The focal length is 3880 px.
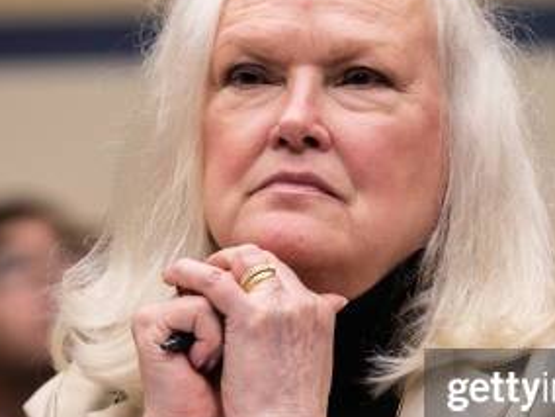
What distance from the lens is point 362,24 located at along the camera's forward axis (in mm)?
4453

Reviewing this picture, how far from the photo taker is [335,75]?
176 inches

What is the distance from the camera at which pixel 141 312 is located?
168 inches

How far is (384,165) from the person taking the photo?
4.43 m

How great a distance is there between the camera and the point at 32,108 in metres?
13.5

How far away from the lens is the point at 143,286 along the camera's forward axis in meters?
4.77

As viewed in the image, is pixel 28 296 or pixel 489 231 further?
pixel 28 296

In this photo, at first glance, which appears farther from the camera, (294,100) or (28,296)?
(28,296)

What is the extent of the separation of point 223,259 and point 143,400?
29cm

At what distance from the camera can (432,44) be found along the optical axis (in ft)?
15.1

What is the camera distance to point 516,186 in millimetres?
4608

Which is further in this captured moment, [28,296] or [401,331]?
[28,296]

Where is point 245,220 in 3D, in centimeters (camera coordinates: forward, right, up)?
(441, -4, -1)

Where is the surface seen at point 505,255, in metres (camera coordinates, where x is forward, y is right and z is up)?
(4.51, 0.26, -0.05)

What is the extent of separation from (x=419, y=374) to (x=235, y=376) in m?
0.39

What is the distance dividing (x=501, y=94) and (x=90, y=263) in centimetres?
63

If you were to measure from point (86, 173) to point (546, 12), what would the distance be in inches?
67.5

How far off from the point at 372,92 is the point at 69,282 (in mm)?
650

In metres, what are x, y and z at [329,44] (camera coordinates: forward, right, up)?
(4.44, 0.06, 0.19)

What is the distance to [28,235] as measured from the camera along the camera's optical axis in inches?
414

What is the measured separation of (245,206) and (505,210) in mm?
329
